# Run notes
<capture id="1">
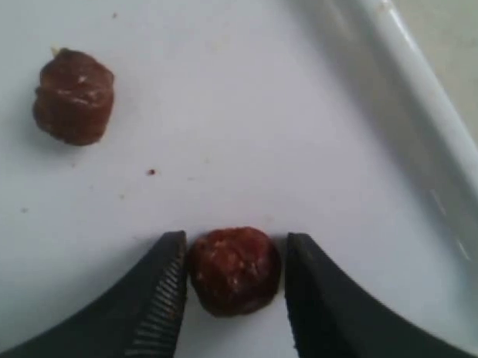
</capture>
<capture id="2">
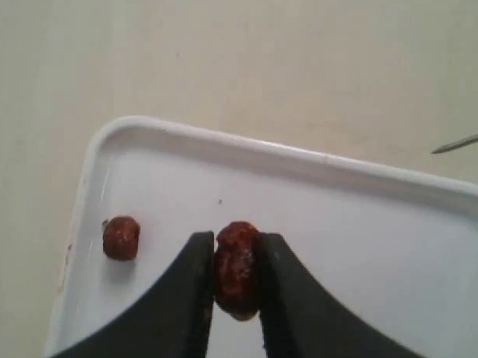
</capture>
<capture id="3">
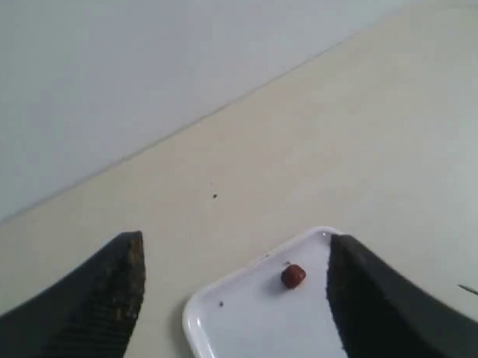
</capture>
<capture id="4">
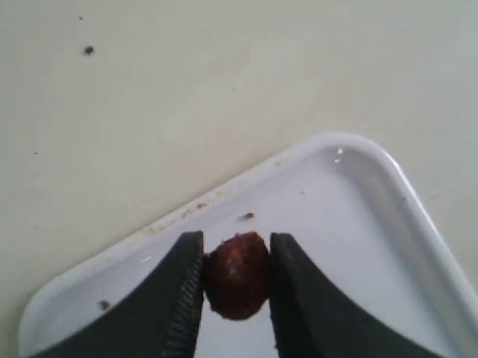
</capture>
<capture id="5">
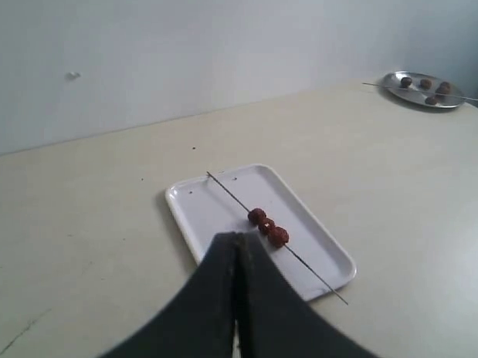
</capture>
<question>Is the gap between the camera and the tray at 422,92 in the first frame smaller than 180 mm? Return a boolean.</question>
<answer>true</answer>
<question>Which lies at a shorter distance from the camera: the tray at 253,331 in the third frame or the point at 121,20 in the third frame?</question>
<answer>the point at 121,20 in the third frame</answer>
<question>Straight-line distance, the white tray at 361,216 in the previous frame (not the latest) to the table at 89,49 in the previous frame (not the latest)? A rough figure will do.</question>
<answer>~154 mm</answer>
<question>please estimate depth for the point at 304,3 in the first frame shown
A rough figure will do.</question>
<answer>~101 mm</answer>
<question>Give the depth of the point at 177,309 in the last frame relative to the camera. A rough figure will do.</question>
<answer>~76 mm</answer>
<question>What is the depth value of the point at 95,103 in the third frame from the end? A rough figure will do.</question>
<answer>~390 mm</answer>
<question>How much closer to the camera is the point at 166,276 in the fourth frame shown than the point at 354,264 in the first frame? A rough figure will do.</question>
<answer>41 mm</answer>
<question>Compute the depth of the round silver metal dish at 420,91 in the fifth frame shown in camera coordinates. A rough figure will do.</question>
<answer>~957 mm</answer>
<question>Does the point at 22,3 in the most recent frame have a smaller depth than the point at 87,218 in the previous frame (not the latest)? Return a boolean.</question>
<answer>false</answer>
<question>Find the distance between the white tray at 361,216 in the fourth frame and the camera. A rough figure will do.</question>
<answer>~177 mm</answer>
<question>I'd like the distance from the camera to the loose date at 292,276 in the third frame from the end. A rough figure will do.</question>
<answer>~384 mm</answer>
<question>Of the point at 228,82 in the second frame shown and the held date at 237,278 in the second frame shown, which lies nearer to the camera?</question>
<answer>the held date at 237,278 in the second frame shown</answer>
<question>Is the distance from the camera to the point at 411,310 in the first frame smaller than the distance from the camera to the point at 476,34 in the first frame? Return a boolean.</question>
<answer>false</answer>
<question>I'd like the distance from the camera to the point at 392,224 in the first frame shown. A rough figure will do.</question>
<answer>~124 mm</answer>
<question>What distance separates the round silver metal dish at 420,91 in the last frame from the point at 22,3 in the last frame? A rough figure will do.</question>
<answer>~874 mm</answer>
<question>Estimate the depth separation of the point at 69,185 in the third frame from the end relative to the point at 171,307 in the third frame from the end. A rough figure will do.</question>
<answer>~77 mm</answer>
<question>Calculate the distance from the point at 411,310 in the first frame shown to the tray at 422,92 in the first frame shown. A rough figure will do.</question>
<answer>~76 mm</answer>
